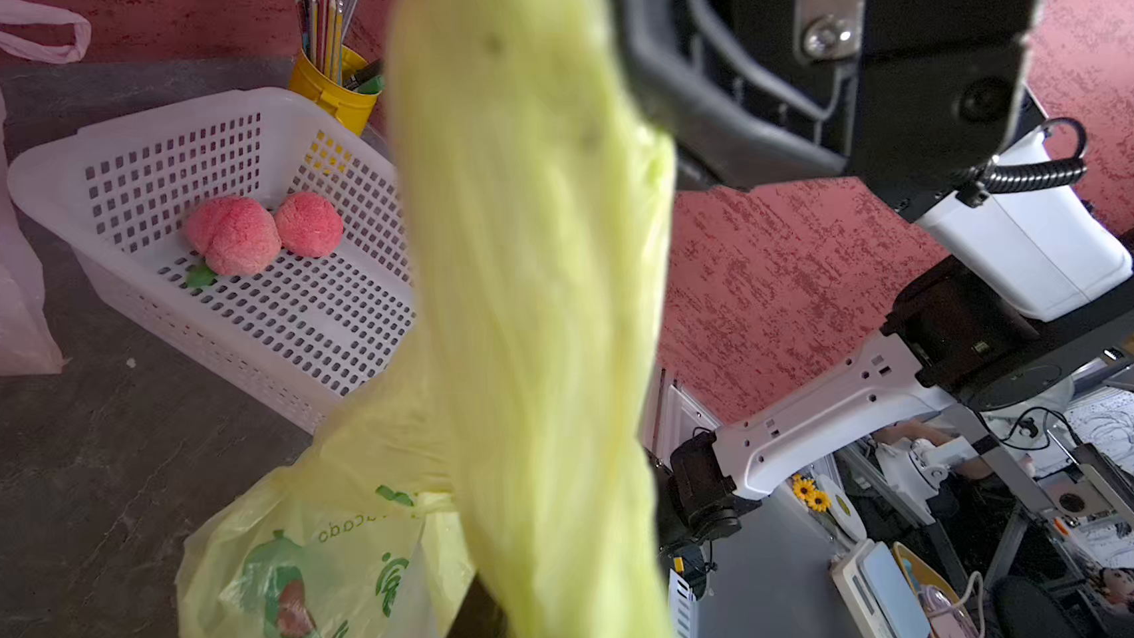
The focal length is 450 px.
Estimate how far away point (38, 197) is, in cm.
25.6
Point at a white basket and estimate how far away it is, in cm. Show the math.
Location: (298, 329)
Opposite edges: (154, 333), (306, 99)
Apparent size = sqrt((306 - 154)^2 + (333 - 99)^2) = 279 px
Physical size: about 24.9 cm
Distance = focal length * physical size / apparent size = 450 * 24.9 / 279 = 40.2 cm
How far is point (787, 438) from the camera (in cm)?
41.7
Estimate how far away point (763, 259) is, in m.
0.689
